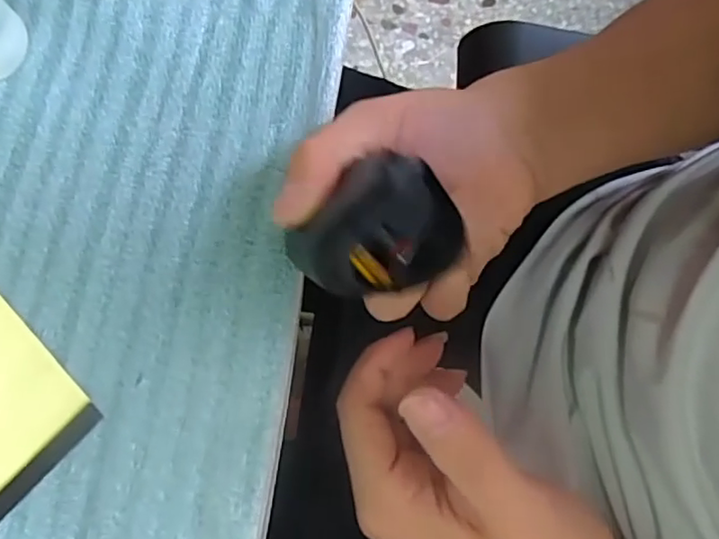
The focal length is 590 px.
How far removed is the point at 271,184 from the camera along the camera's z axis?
0.236 m

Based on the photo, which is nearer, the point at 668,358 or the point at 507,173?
the point at 507,173

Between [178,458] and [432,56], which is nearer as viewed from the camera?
[178,458]

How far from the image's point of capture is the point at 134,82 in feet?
0.790

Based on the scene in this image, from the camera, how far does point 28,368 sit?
21.7cm

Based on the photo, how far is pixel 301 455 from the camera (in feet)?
1.644

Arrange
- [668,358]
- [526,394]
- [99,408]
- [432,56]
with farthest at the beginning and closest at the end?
[432,56]
[526,394]
[668,358]
[99,408]

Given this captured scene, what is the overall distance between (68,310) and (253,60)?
129 millimetres

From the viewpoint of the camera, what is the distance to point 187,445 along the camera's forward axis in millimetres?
218

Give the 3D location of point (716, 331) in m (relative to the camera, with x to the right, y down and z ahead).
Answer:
(0.160, 0.026, 0.297)

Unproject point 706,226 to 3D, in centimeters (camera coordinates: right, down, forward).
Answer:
(17.6, -2.4, 32.8)

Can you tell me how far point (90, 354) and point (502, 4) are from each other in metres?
1.090

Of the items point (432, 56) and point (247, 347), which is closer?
point (247, 347)

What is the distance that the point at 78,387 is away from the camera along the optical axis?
0.716 feet

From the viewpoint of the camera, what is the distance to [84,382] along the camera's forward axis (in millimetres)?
219

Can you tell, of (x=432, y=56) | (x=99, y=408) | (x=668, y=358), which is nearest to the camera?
(x=99, y=408)

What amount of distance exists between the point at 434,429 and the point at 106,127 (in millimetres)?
174

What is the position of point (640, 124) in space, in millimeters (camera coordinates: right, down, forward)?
(133, -71, 299)

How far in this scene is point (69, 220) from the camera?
23.0 cm

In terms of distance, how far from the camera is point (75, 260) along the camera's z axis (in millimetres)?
228

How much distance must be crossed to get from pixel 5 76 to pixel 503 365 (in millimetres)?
308

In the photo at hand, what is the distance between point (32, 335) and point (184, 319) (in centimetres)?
6.0

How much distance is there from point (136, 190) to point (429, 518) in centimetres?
16.7
